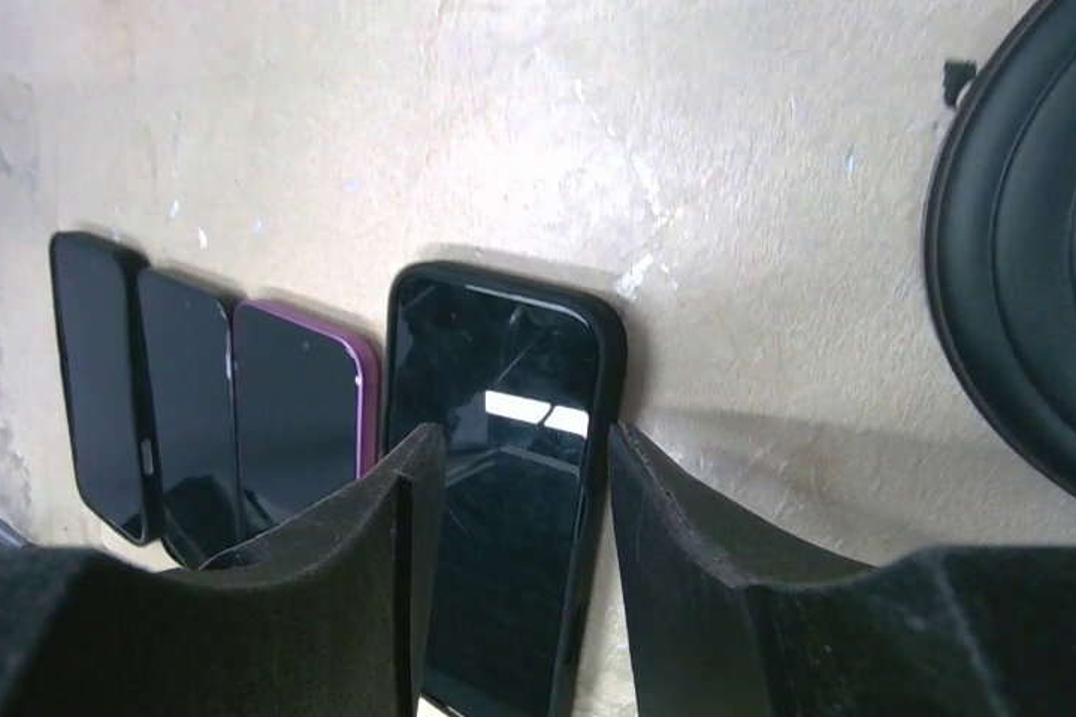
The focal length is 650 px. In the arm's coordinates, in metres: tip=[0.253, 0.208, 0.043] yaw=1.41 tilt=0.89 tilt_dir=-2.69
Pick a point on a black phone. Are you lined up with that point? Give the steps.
Black phone: pixel (96, 268)
Spot straight below the gripper: (580, 412)
Error right in the image ≈ -0.246 m
Error up in the image ≈ 0.030 m
Image right, in the arm's axes = (cos(yaw), sin(yaw)) = (cos(1.41), sin(1.41)) = (0.160, 0.987)
Image up, in the arm's axes = (-sin(yaw), cos(yaw)) = (-0.987, 0.160)
Move = error right × image right + error up × image up = -0.246 × (0.160, 0.987) + 0.030 × (-0.987, 0.160) = (-0.069, -0.238) m
Goal = tip + move = (0.253, 0.208) + (-0.069, -0.238) = (0.184, -0.030) m
Length of the move = √((-0.069)² + (-0.238)²) = 0.248 m
Lined up (within 0.02 m)? 0.248 ≥ 0.02, so no
